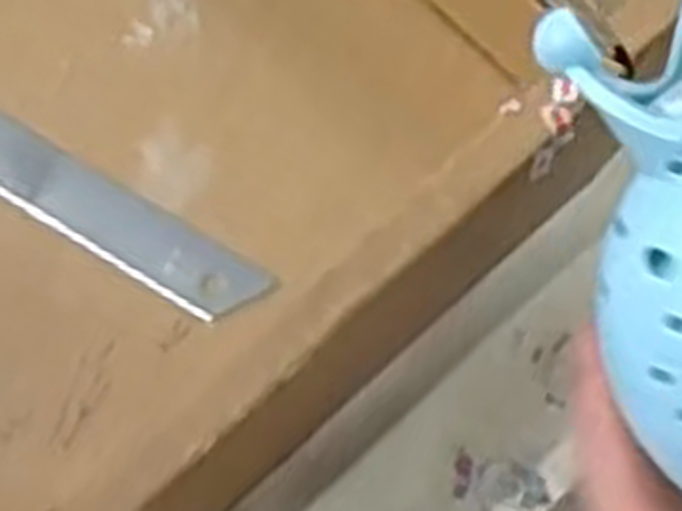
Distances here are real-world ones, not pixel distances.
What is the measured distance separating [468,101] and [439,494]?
96 millimetres

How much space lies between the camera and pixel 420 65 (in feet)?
1.249

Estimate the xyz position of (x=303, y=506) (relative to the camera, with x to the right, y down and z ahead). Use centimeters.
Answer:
(-0.9, 5.9, 36.0)

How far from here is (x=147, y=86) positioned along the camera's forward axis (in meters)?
0.391

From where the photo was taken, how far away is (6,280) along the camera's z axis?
382 mm

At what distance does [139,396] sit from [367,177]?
0.076 metres

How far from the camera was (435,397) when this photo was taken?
0.364 metres

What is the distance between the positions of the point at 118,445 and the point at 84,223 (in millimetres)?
57

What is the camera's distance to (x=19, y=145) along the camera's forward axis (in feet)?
1.278

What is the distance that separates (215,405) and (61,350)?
7.8 cm

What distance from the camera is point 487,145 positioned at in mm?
323

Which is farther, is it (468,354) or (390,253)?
(468,354)

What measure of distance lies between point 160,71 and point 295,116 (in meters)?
0.037

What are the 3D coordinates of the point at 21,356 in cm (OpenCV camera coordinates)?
(-7.8, 2.4, 37.6)

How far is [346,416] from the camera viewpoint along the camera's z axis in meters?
0.365

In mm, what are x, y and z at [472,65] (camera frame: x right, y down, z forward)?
(32, -47, 377)

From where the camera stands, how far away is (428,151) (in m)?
0.373

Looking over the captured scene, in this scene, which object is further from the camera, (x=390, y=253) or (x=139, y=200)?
(x=139, y=200)

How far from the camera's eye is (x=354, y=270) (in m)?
0.316

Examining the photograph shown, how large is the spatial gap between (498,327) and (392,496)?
4.7 centimetres
